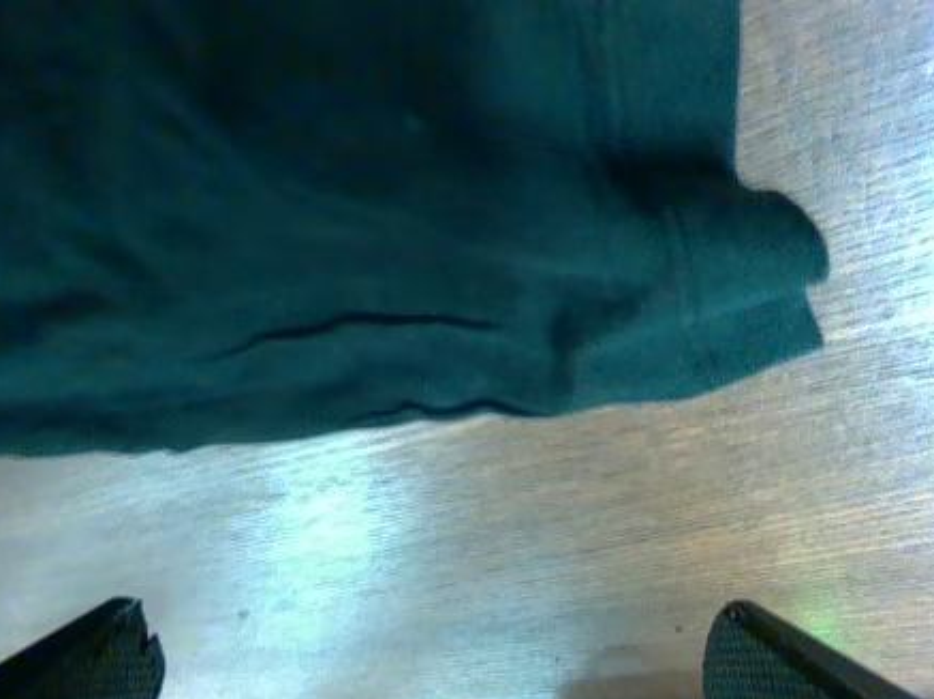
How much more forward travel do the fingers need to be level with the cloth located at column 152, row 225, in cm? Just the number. 10.1
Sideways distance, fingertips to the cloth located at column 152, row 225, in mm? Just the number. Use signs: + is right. -70
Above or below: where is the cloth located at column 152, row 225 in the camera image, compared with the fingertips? above
